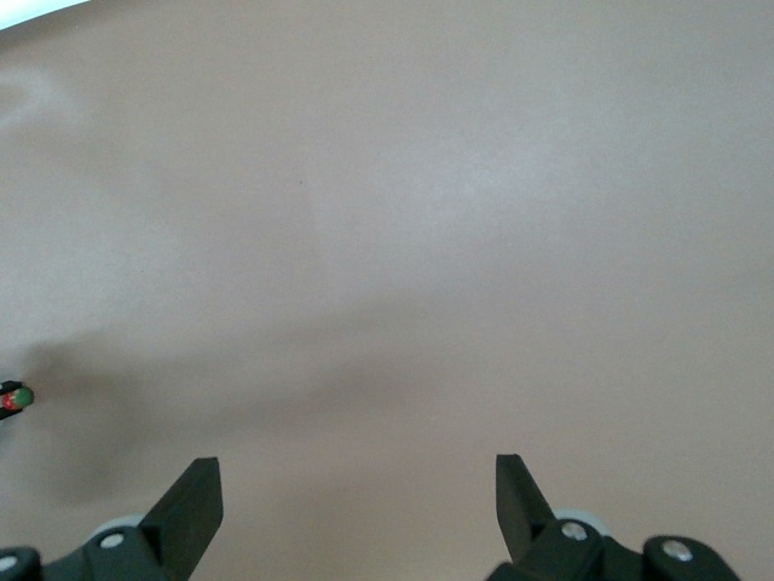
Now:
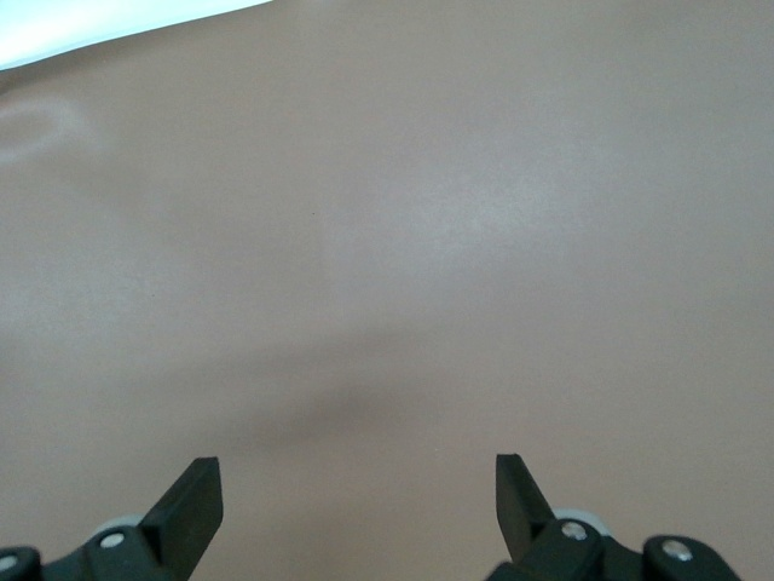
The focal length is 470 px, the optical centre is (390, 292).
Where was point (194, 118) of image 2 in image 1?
[174, 85]
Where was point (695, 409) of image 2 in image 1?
[695, 372]
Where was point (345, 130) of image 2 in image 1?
[331, 93]
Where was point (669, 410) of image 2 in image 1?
[668, 374]
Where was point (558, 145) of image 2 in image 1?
[553, 103]
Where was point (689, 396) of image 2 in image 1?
[689, 359]
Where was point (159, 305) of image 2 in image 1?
[148, 281]
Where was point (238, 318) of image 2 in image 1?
[229, 292]
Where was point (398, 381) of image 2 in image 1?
[393, 351]
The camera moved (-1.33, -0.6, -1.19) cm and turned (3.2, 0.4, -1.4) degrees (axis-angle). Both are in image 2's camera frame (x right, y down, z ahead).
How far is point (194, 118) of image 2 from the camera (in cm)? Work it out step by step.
Match in image 1: (174, 85)
Lens distortion: small
With the camera's turn undone = (174, 85) rotated by (-3.2, -0.4, 1.4) degrees = (180, 110)
Shift in x = 180 - 194 = -14 px
Pixels from centre = 180 - 390 = -210 px
Depth = (focal length * move right - pixels from centre * move ahead) / shift = (470 * (-1.33) - (-210) * (-1.19)) / (-14) = (-625.1 - 249.9) / (-14) = -875 / (-14) = 62.5 cm
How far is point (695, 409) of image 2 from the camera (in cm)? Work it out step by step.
Match in image 1: (695, 372)
Lens distortion: small
With the camera's turn undone = (695, 372) rotated by (-3.2, -0.4, 1.4) degrees = (691, 406)
Shift in x = 691 - 695 = -4 px, too small to triangulate
Estimated depth ≈ 60.7 cm
